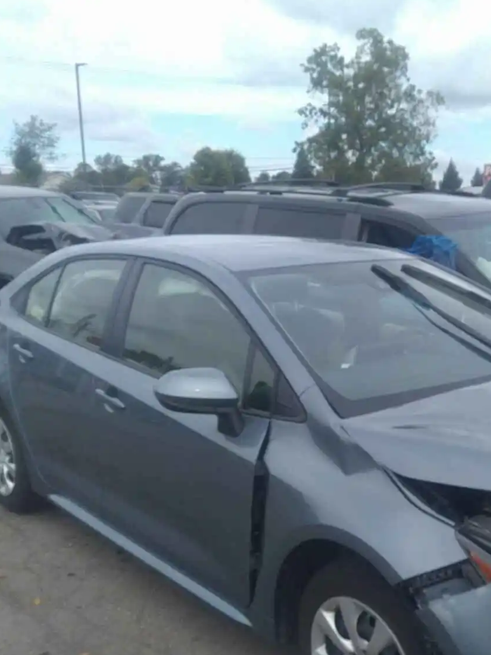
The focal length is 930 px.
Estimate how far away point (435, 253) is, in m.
6.305
